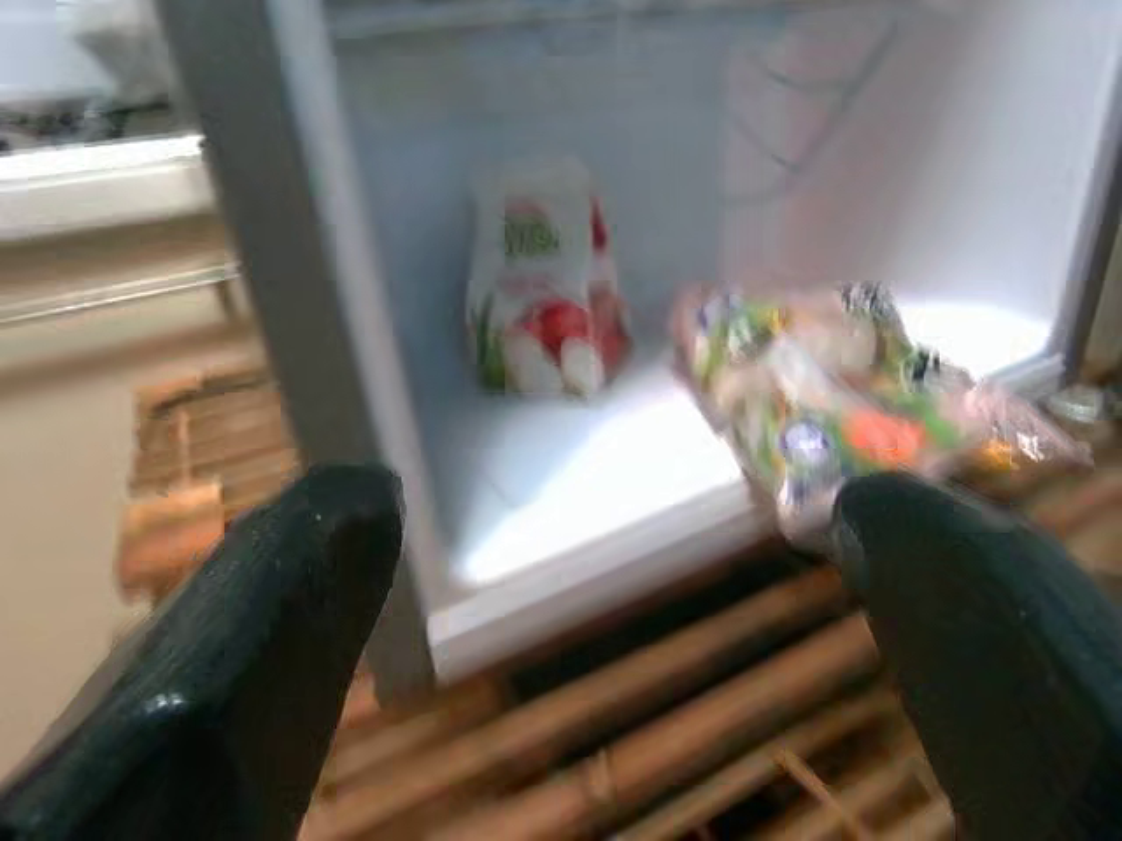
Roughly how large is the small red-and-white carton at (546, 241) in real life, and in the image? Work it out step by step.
Actual span ≈ 12.1 cm
Edges: (546, 156), (546, 398)
Span in the image = 398 - 156 = 242 px
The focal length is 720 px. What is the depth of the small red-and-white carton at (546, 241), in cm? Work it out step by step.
Distance = focal length · actual span / span in the image = 720 · 12.1 / 242 = 36.0 cm
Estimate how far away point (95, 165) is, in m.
0.499
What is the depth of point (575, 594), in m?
0.285
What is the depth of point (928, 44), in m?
0.387
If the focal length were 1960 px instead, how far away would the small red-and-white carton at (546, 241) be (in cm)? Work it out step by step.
Distance = focal length · actual span / span in the image = 1960 · 12.1 / 242 = 98.0 cm
